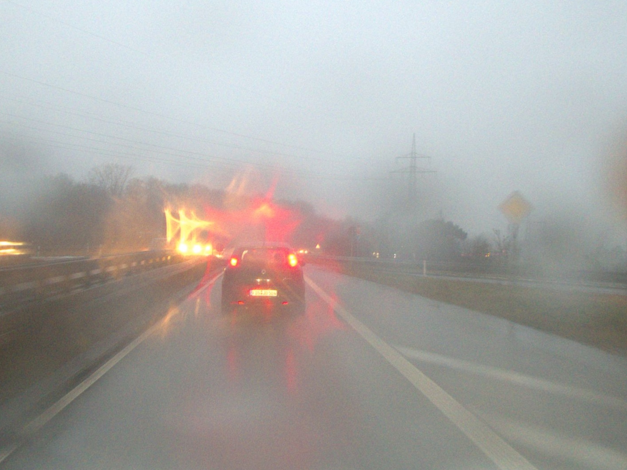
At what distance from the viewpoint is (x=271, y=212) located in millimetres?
13040

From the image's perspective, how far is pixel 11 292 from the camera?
28.3 ft

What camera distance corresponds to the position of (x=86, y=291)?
40.6 ft

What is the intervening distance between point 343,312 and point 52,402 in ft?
31.3

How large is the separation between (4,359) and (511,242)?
12919 millimetres

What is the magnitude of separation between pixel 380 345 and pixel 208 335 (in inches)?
135

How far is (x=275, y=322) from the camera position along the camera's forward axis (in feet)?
42.0

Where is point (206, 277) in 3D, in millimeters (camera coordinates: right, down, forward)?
(-1898, 725, 12682)

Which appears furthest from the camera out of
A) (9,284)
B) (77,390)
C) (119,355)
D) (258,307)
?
(258,307)

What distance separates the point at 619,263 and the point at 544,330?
2.25m

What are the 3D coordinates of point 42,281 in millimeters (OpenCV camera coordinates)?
(-3739, 616, 9727)

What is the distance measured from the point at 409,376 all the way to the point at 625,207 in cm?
866

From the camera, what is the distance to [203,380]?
25.1 feet

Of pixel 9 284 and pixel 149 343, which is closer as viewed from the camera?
pixel 9 284

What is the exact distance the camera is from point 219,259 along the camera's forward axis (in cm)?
1278

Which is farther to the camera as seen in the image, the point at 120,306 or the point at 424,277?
the point at 424,277

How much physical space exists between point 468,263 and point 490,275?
23.6 inches

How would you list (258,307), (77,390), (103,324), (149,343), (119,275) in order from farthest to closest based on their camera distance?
(119,275) → (258,307) → (103,324) → (149,343) → (77,390)

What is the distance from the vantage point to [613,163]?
14962mm

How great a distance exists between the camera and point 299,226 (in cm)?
1293

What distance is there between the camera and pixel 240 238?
502 inches

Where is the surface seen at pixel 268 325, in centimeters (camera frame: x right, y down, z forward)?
(-80, 155, 1279)

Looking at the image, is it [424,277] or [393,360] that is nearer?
[393,360]
